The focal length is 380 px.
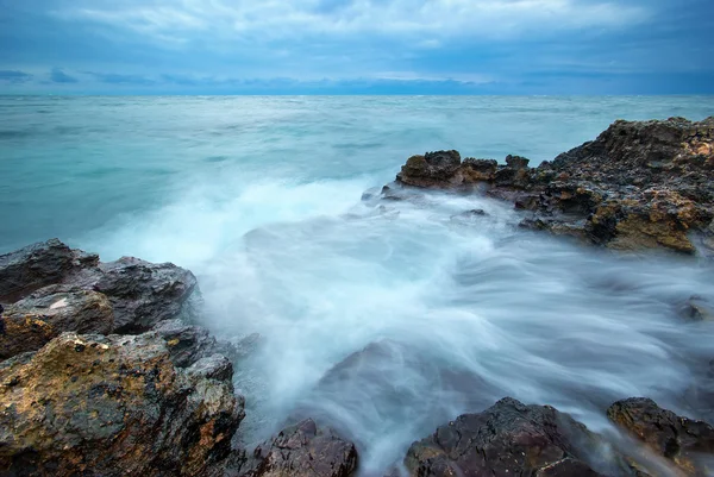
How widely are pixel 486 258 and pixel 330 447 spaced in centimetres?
478

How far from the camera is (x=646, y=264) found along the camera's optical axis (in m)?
5.44

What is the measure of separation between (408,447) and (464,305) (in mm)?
2682

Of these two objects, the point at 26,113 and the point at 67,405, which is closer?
the point at 67,405

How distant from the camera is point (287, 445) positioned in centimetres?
273

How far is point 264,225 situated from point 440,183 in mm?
4697

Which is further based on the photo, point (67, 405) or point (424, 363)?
point (424, 363)

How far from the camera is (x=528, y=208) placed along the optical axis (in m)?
8.37

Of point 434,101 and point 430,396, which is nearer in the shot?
point 430,396

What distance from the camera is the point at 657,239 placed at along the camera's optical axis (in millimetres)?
5578

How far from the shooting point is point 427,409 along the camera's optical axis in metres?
3.54

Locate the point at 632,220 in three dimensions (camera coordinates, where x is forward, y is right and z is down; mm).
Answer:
(5777, 4144, -268)

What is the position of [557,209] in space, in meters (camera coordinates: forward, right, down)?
(7.31, 3.82, -0.54)

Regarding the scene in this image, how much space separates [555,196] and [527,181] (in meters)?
2.14

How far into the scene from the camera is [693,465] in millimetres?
2512

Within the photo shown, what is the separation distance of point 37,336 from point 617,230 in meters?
7.09

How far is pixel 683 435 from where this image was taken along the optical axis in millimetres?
2639

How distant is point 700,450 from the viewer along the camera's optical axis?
8.49 ft

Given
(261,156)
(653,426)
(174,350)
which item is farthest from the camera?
(261,156)

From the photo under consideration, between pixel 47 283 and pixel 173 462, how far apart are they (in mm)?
3145

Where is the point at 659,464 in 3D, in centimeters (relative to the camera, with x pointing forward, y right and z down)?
(257, 203, 152)

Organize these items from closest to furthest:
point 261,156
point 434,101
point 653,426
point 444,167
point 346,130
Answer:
point 653,426, point 444,167, point 261,156, point 346,130, point 434,101

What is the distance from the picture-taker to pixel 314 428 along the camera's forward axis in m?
2.96
